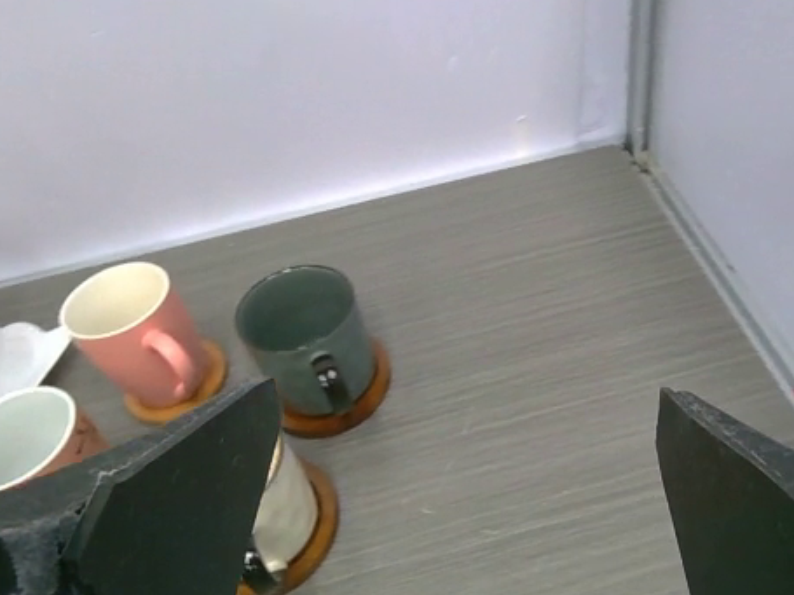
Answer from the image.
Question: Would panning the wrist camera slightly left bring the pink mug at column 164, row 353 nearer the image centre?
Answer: Yes

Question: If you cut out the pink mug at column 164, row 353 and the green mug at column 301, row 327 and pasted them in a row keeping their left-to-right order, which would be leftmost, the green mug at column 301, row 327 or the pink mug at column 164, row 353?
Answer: The pink mug

